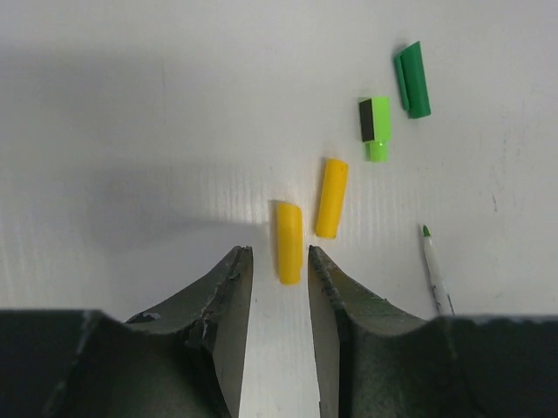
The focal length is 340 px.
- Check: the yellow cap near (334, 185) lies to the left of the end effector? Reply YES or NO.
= NO
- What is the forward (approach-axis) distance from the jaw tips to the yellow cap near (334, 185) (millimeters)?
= 42
